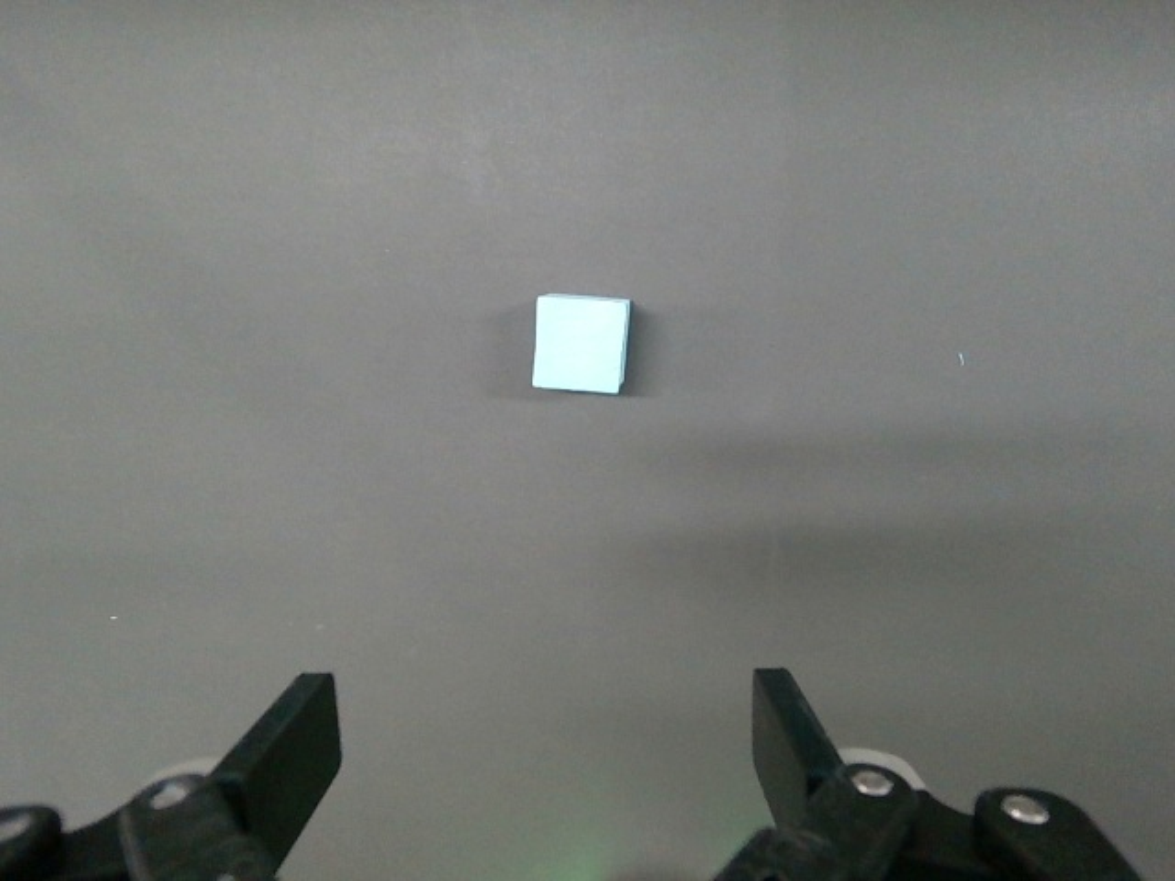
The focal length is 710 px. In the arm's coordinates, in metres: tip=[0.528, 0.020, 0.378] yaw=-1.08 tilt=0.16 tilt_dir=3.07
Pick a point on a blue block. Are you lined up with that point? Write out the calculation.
Blue block: at (582, 342)
Where the gripper would land: (624, 416)
Offset right in the picture ≈ -0.024 m
Offset up in the picture ≈ 0.061 m
Picture right, in the arm's axes = (cos(yaw), sin(yaw)) = (cos(-1.08), sin(-1.08)) = (0.471, -0.882)
Picture up, in the arm's axes = (-sin(yaw), cos(yaw)) = (0.882, 0.471)
Move = offset right × picture right + offset up × picture up = -0.024 × (0.471, -0.882) + 0.061 × (0.882, 0.471) = (0.042, 0.050) m
New position = tip + move = (0.528, 0.020) + (0.042, 0.050) = (0.570, 0.070) m
Distance to move = √(0.042² + 0.050²) = 0.065 m
Lined up (within 0.02 m)? 0.065 ≥ 0.02, so no
